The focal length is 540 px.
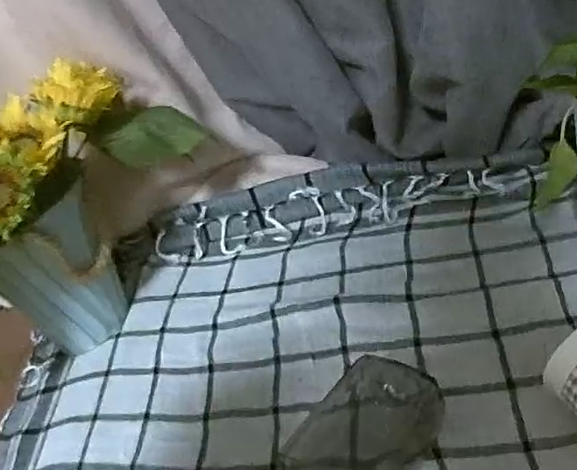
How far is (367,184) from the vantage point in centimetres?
54.7

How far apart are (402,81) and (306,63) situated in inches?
3.76

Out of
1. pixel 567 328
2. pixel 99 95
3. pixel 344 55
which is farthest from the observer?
pixel 344 55

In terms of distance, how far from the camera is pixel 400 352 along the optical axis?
1.289ft

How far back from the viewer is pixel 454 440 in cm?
31.5

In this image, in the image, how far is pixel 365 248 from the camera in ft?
1.692

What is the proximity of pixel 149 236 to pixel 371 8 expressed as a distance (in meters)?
0.344

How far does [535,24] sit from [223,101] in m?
0.339

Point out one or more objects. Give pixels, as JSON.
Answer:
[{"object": "grey glass", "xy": [363, 446]}]

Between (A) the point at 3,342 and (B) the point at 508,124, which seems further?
(A) the point at 3,342

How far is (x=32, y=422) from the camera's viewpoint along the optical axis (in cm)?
47.0

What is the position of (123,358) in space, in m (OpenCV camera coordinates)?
(-0.164, 0.112, 0.501)

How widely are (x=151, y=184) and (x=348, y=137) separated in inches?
8.61

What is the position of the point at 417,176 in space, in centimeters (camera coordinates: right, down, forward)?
(12.8, -6.1, 53.5)

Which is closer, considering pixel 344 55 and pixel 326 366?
pixel 326 366

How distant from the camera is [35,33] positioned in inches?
19.41

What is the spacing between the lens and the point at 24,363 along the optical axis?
1.866 ft

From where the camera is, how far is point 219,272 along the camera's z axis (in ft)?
1.858
